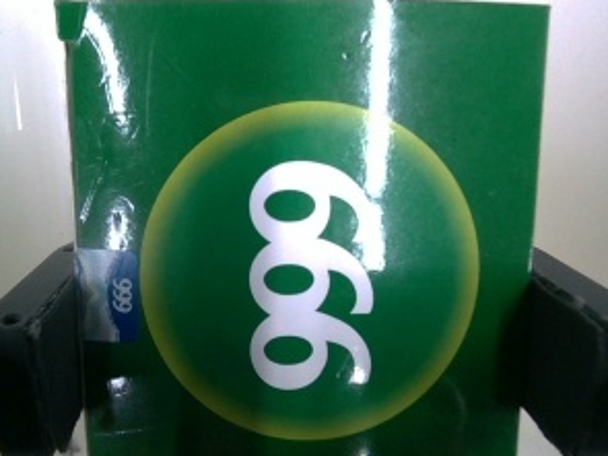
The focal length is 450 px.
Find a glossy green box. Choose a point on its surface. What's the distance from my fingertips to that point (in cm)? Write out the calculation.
Where the fingertips would meet: at (290, 261), depth: about 11.2 cm
Glossy green box: at (304, 143), depth: about 6.9 cm
Forward = object depth - fingertip depth = 6.9 - 11.2 = -4.3 cm
Right of the fingertips: about -0.1 cm
Down from the fingertips: about -2.1 cm
Straight-line distance = sqrt(forward^2 + right^2 + down^2) = sqrt((-4.3)^2 + (-0.1)^2 + (-2.1)^2) = 4.8 cm
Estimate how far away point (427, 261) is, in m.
0.072
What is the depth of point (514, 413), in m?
0.077
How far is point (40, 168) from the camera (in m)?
0.178
